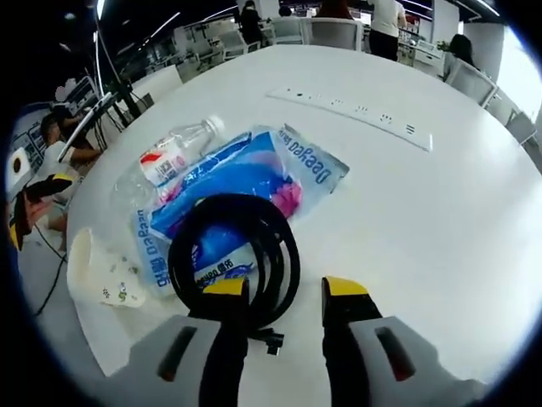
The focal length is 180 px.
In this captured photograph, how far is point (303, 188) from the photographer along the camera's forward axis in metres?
0.16

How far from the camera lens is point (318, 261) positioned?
136mm

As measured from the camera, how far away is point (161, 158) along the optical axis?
0.17 metres

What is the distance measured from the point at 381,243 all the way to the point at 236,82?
0.47 metres

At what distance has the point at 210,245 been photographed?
0.14 m

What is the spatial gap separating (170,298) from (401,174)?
0.900ft

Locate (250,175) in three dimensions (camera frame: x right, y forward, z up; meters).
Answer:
(-0.017, 0.147, 0.023)

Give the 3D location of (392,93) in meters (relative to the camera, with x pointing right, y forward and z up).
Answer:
(0.257, 0.262, 0.235)

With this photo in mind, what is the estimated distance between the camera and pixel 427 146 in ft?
0.57

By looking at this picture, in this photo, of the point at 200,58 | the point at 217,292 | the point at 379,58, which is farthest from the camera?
the point at 200,58

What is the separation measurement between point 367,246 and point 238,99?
336mm

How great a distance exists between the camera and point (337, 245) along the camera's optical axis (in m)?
0.14

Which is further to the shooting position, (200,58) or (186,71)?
(186,71)

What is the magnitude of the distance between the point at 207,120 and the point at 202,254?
161 millimetres

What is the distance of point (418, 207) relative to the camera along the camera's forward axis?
0.454ft

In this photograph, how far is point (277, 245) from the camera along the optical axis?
0.13m

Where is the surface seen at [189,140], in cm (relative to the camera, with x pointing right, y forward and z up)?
(-9.7, 18.5, 7.3)

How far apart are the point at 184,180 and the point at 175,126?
21.5cm

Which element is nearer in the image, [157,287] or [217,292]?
[217,292]

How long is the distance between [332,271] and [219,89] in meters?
0.45

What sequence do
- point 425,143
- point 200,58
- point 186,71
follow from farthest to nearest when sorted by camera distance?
point 186,71, point 200,58, point 425,143

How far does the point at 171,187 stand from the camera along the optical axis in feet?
0.57

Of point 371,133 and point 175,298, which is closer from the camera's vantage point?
point 175,298
